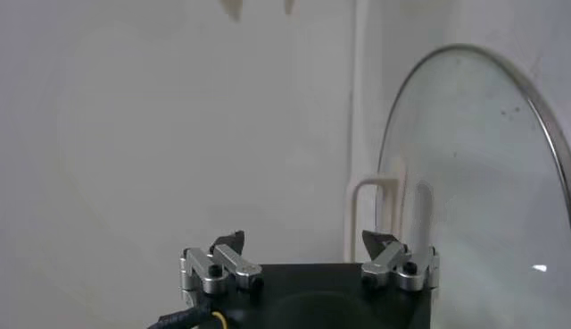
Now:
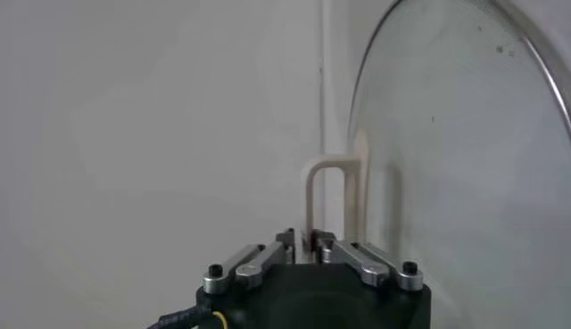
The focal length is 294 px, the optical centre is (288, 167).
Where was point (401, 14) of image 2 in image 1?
[433, 66]
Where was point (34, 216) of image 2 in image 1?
[83, 216]
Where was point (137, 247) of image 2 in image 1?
[171, 250]
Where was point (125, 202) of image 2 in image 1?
[164, 208]
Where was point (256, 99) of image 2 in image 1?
[290, 121]
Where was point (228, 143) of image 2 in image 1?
[262, 159]
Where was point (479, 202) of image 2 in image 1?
[495, 223]
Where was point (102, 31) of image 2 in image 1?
[158, 55]
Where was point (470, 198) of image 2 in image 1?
[488, 219]
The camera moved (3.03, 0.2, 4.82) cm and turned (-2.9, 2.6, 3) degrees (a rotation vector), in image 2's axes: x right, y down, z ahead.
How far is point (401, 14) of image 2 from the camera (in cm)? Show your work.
Match in image 1: (433, 66)
Lens distortion: small
With the camera's turn undone = (433, 66) rotated by (2.9, -2.6, -3) degrees = (414, 44)
Shift in y = 44 - 14 = 30 px
Pixels from centre = 44 - 167 = -123 px
Depth = (focal length * move down - pixels from centre * move ahead) / shift = (294 * 0.2 - (-123) * 4.82) / 30 = (58.8 - (-592.86)) / 30 = 651.66 / 30 = 21.7 cm
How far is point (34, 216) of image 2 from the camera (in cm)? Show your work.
Match in image 1: (83, 216)
Lens distortion: small
With the camera's turn undone = (83, 216) rotated by (2.9, -2.6, -3) degrees = (67, 213)
Shift in x = 67 - 34 = 33 px
Pixels from centre = 67 - 288 = -221 px
Depth = (focal length * move right - pixels from centre * move ahead) / shift = (294 * 3.03 - (-221) * 4.82) / 33 = (890.82 - (-1065.22)) / 33 = 1956.04 / 33 = 59.3 cm
